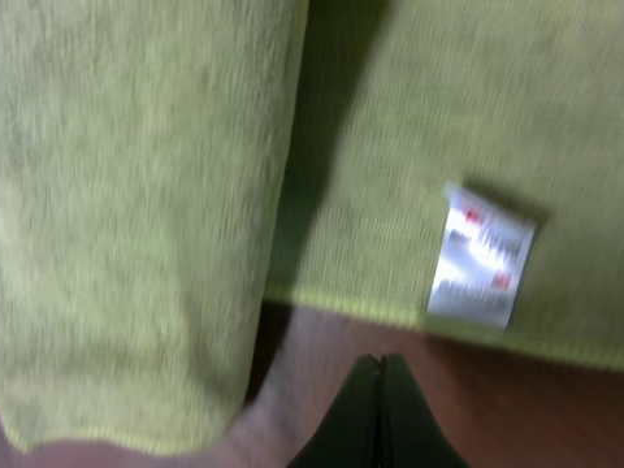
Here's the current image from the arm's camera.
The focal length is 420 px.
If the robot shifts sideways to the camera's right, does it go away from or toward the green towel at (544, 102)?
Toward.
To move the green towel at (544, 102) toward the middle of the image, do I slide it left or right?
Left.
